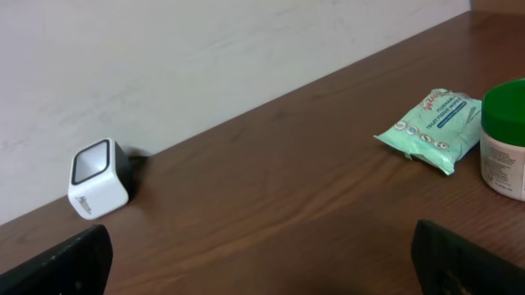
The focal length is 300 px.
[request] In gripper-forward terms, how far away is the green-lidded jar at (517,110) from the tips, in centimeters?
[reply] 14 cm
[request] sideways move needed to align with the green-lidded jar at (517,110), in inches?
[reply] 8 in right
